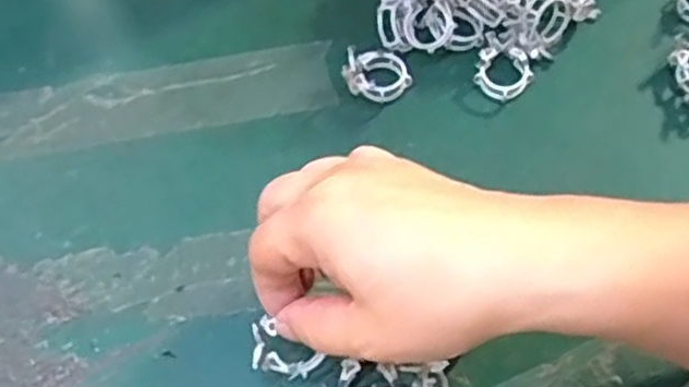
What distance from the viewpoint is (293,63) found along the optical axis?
0.415 metres

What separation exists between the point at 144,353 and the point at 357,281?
0.125 m

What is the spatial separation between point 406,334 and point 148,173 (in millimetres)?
183

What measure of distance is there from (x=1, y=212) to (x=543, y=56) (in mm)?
274

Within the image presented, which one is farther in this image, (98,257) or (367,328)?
(98,257)

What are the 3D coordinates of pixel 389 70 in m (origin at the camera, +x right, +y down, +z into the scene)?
(0.023, -0.061, 0.400)

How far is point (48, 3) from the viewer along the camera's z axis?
0.453 metres

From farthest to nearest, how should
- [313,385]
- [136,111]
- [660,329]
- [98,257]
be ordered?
[136,111] → [98,257] → [313,385] → [660,329]

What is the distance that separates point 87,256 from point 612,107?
0.846 ft

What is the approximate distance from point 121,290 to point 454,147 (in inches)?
6.61

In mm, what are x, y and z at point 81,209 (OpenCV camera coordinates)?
(-125, 8, 378)

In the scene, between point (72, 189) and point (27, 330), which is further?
point (72, 189)

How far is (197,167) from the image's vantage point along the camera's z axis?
387 mm

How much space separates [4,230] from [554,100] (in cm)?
27.0

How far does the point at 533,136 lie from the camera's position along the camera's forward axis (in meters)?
0.378

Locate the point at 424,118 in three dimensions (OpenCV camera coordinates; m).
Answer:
(0.039, -0.037, 0.391)

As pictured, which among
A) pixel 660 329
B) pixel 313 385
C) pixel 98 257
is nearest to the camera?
pixel 660 329

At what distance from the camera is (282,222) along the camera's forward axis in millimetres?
273

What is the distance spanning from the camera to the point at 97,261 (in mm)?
364

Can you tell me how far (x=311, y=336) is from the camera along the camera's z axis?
0.287 m

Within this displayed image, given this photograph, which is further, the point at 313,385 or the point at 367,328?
the point at 313,385

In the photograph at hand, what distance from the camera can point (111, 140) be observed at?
398 mm

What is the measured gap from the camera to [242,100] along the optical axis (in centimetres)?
40.5
